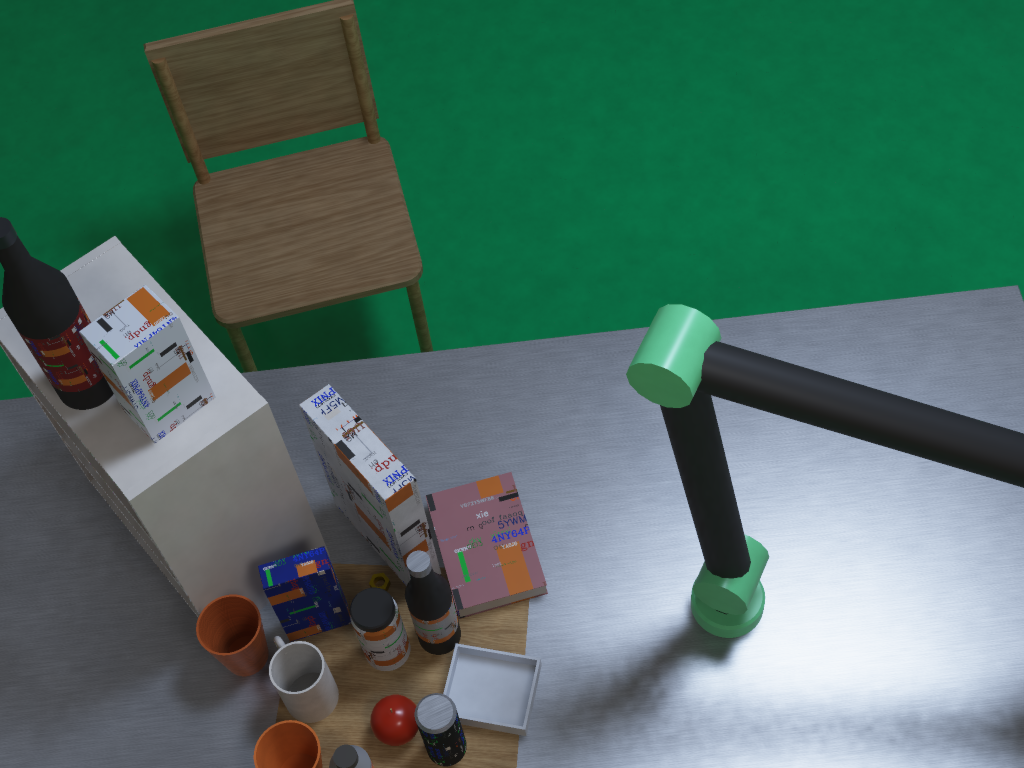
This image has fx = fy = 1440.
Query: I'd like to know how much farther the point at (553, 203) is than the box seen at (368, 482) from where the camera is.
(A) 1.81 m
(B) 3.55 m
Result: A
Query: Where along the depth axis is the can seen at (440, 729), counting from the camera?
(A) 1.19 m
(B) 1.79 m
(C) 0.79 m
(D) 0.53 m
Result: B
Query: Tell me how far it is between the jar seen at (380, 629) and the box seen at (368, 482).
(A) 0.12 m
(B) 0.20 m
Result: B
Query: How much distance separates the camera from the book seen at (486, 545)?
(A) 4.08 m
(B) 2.04 m
(C) 8.17 m
(D) 1.02 m
Result: B
Query: How much further away from here is the point at (550, 222) than the jar seen at (380, 629)?
(A) 3.41 m
(B) 0.88 m
(C) 1.73 m
Result: C
